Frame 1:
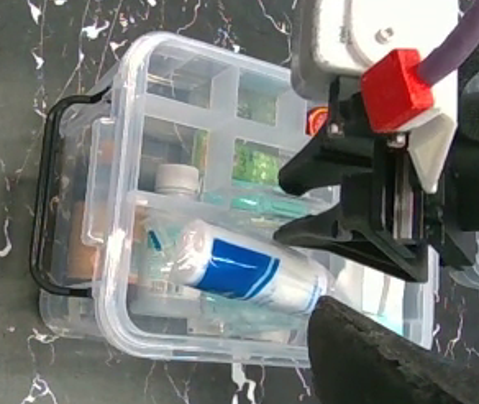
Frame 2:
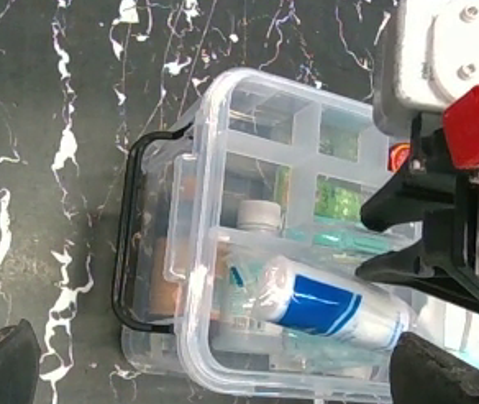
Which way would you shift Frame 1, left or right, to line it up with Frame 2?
right
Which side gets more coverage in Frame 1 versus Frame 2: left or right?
right
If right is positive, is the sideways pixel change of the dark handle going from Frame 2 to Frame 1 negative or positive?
negative
